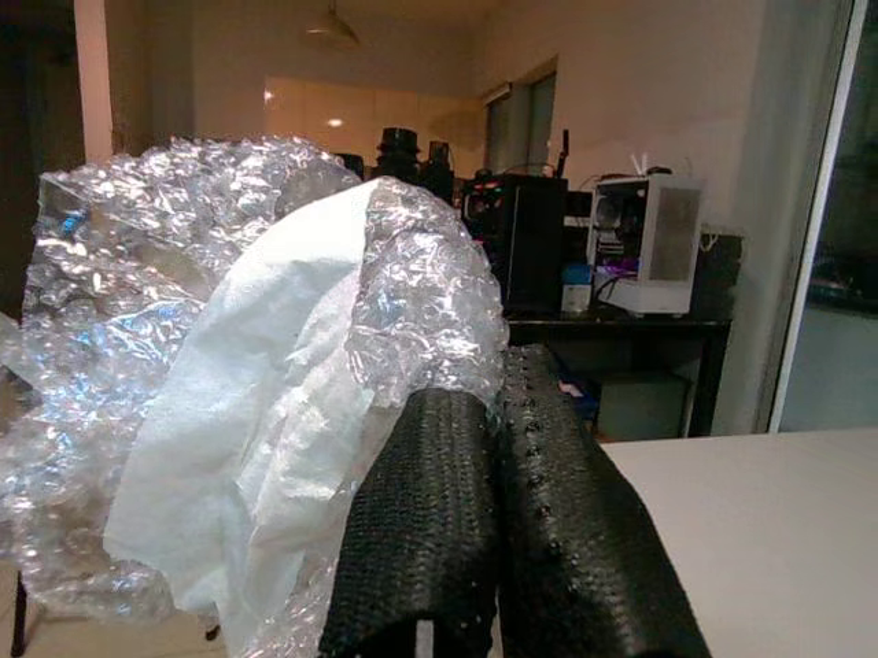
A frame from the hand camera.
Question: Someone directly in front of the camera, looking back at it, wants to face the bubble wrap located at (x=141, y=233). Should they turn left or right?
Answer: Right.

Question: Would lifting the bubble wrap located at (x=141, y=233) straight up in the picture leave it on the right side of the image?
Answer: No.

